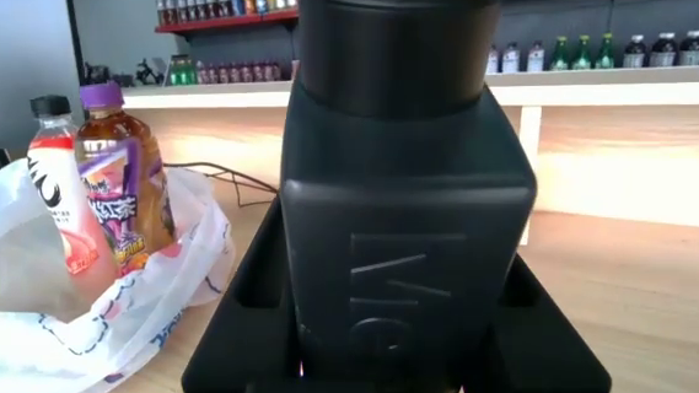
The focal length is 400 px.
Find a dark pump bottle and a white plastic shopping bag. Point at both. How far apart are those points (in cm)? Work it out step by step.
Dark pump bottle: at (409, 186), depth ~ 5.2 cm
White plastic shopping bag: at (27, 355), depth ~ 27.7 cm
Gap across the image ~ 25.5 cm
Depth gap = 27.7 - 5.2 = 22.5 cm
Straight-line distance = sqrt(gap across the image**2 + depth gap**2) = sqrt(25.5**2 + 22.5**2) = 34.0 cm
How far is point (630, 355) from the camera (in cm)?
30.4
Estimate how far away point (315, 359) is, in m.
0.075
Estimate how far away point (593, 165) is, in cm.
46.5
